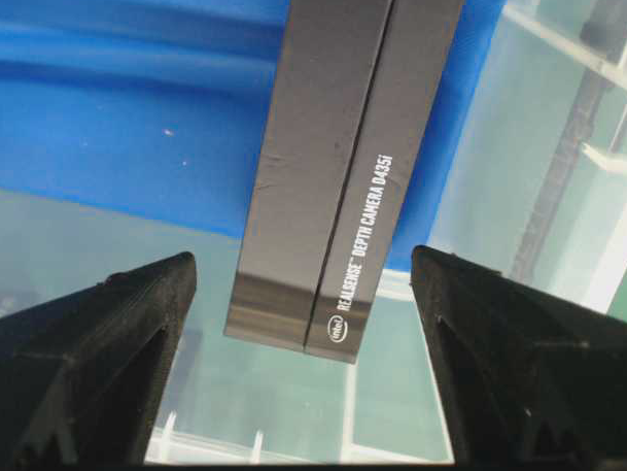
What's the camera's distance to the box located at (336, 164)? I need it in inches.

around 9 in

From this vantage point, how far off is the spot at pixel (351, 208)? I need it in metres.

around 0.23 m

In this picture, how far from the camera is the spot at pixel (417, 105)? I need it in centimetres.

around 22 cm

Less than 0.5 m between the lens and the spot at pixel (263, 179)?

yes

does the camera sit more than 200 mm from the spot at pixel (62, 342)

no

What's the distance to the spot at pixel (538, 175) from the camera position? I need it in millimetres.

around 237 mm

